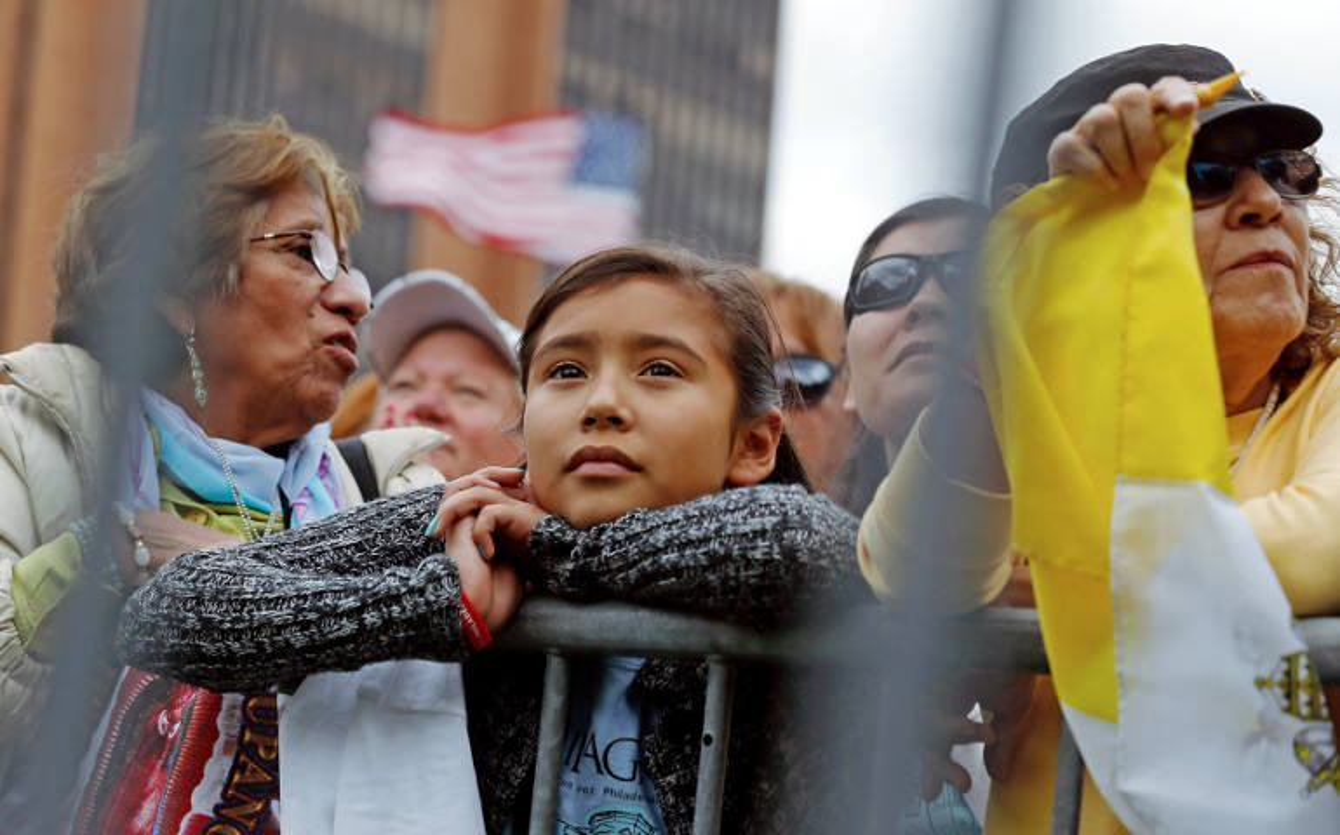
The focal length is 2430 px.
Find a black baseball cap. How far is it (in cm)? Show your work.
Pixel: (1144, 72)
Edge pixels: (1008, 127), (1311, 113)
Apparent size = √((1311 − 1008)² + (127 − 113)²) = 303 px
Real size ≈ 24.9 cm
Depth = focal length × real size ÷ apparent size = 2430 × 24.9 ÷ 303 = 199.7 cm
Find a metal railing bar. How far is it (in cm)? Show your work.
Pixel: (766, 646)
Edge pixels: (509, 625), (1337, 632)
Apparent size = √((1337 − 509)² + (632 − 625)²) = 828 px
Real size ≈ 65.5 cm
Depth = focal length × real size ÷ apparent size = 2430 × 65.5 ÷ 828 = 192.2 cm
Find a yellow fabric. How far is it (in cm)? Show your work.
Pixel: (1097, 385)
Edge pixels: (1071, 703), (1165, 124)
Apparent size = √((1165 − 1071)² + (703 − 124)²) = 587 px
Real size ≈ 42.2 cm
Depth = focal length × real size ÷ apparent size = 2430 × 42.2 ÷ 587 = 174.7 cm
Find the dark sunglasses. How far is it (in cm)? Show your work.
Pixel: (1266, 164)
Edge pixels: (1187, 181), (1319, 171)
Apparent size = √((1319 − 1187)² + (181 − 171)²) = 132 px
Real size ≈ 11.1 cm
Depth = focal length × real size ÷ apparent size = 2430 × 11.1 ÷ 132 = 204.3 cm
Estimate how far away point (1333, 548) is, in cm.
182.5
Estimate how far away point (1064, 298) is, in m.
1.771
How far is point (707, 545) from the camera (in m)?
1.953
